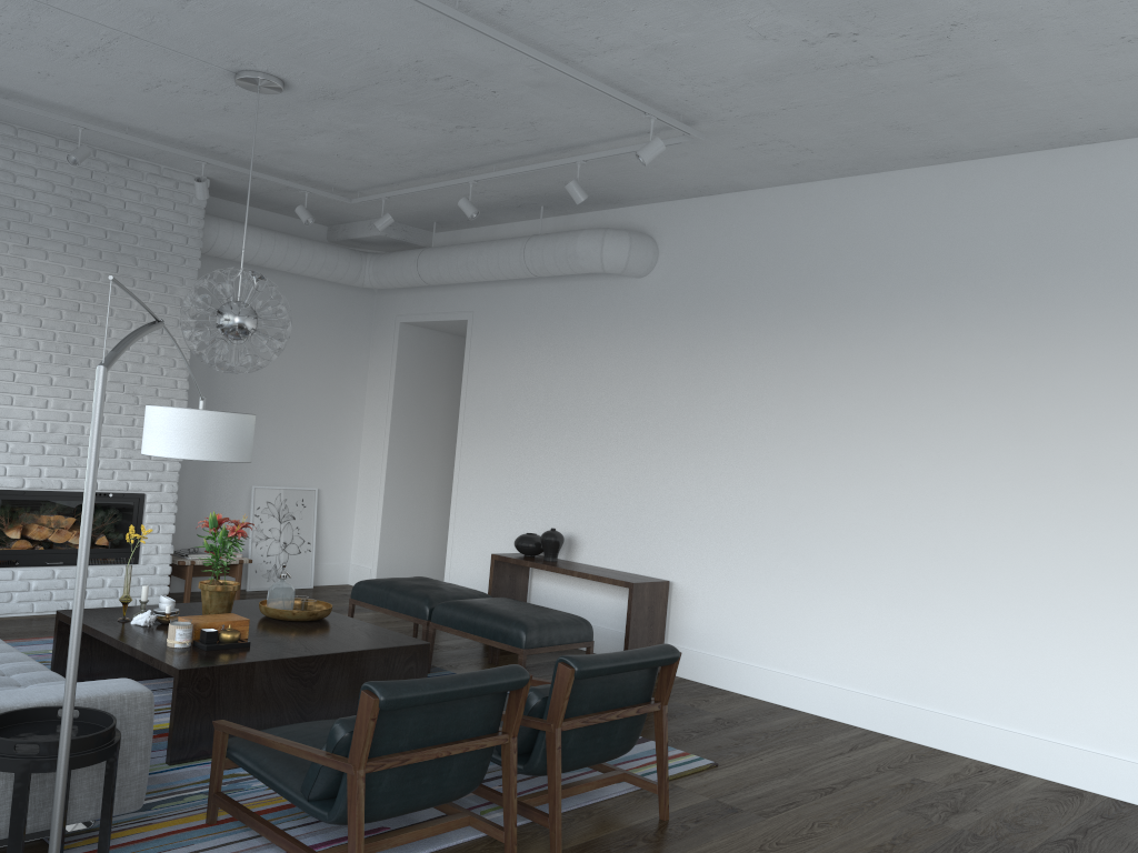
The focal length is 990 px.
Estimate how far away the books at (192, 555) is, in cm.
765.9
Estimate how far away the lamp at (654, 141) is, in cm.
495.9
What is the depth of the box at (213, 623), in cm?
463.8
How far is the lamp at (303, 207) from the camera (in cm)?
719.6
